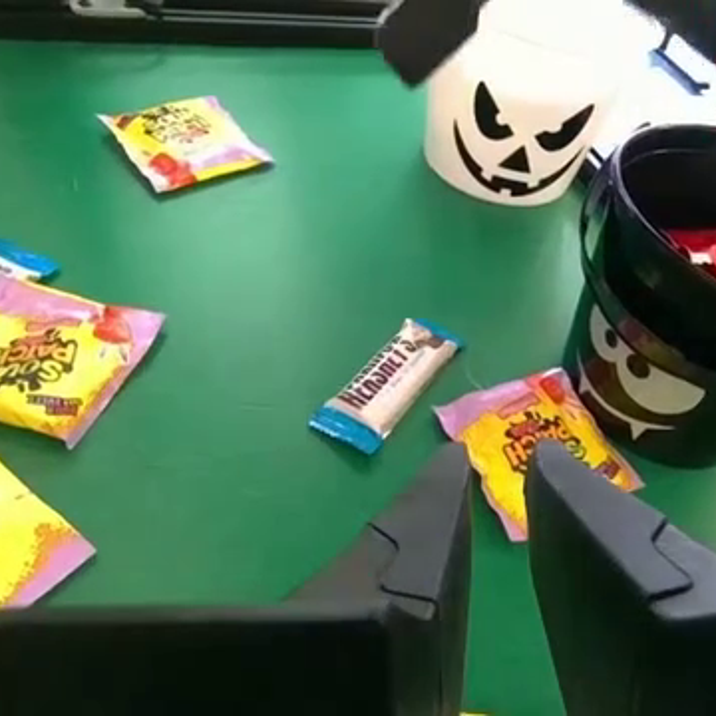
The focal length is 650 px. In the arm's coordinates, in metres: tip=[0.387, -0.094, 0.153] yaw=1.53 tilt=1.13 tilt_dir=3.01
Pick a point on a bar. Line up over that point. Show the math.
Bar: pixel (388, 382)
Going straight down, the gripper lands: below the image
Offset right in the image: about -0.010 m
Offset up in the image: about 0.148 m
Image right, in the arm's axes = (cos(yaw), sin(yaw)) = (cos(1.53), sin(1.53)) = (0.041, 0.999)
Image up, in the arm's axes = (-sin(yaw), cos(yaw)) = (-0.999, 0.041)
Move = offset right * image right + offset up * image up = -0.010 * (0.041, 0.999) + 0.148 * (-0.999, 0.041) = (-0.148, -0.004) m
Target = tip + move = (0.387, -0.094) + (-0.148, -0.004) = (0.239, -0.098) m
Length of the move = sqrt((-0.148)^2 + (-0.004)^2) = 0.148 m
Already lined up (within 0.02 m)? 0.148 >= 0.02, so no
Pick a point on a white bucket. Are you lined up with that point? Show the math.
White bucket: pixel (522, 110)
Going straight down, the gripper lands: below the image
Offset right in the image: about 0.050 m
Offset up in the image: about 0.314 m
Image right, in the arm's axes = (cos(yaw), sin(yaw)) = (cos(1.53), sin(1.53)) = (0.041, 0.999)
Image up, in the arm's axes = (-sin(yaw), cos(yaw)) = (-0.999, 0.041)
Move = offset right * image right + offset up * image up = 0.050 * (0.041, 0.999) + 0.314 * (-0.999, 0.041) = (-0.312, 0.063) m
Target = tip + move = (0.387, -0.094) + (-0.312, 0.063) = (0.075, -0.031) m
Length of the move = sqrt((-0.312)^2 + 0.063^2) = 0.318 m
Lined up (within 0.02 m)? 0.318 >= 0.02, so no
